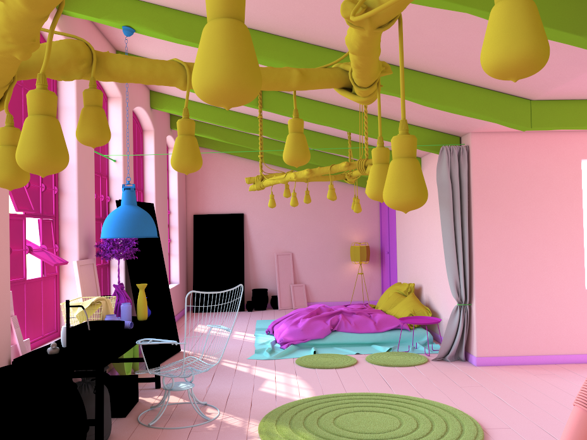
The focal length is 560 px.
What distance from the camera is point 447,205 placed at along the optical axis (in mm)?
7136

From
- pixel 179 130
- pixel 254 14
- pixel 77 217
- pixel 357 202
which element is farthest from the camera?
pixel 357 202

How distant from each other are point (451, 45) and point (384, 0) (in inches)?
145

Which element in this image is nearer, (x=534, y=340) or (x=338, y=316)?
(x=534, y=340)

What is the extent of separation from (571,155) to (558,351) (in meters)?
2.48

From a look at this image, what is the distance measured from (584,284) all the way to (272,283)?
721 cm

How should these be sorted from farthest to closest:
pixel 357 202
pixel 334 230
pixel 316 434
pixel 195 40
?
1. pixel 334 230
2. pixel 357 202
3. pixel 195 40
4. pixel 316 434

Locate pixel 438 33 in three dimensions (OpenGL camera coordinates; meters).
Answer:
(1.14, 1.46, -4.42)

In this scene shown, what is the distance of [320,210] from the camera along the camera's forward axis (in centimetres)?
1302

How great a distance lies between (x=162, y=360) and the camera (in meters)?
7.52

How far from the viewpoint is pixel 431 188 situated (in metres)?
8.83

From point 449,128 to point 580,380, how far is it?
3.31 meters

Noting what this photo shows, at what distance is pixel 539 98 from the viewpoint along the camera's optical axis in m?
5.32

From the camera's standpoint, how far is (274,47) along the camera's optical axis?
5305 mm

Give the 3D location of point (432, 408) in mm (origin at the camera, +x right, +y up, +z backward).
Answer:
(1291, -1749, -5205)

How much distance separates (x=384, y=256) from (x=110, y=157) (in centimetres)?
712

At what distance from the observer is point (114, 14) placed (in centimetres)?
525

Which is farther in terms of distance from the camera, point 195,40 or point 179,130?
point 195,40

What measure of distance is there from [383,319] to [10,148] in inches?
299

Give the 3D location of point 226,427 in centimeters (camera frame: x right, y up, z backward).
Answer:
(-59, -183, -495)

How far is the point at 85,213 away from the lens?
5.91m

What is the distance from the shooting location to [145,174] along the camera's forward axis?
9.55 m

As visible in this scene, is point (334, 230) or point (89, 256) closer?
point (89, 256)
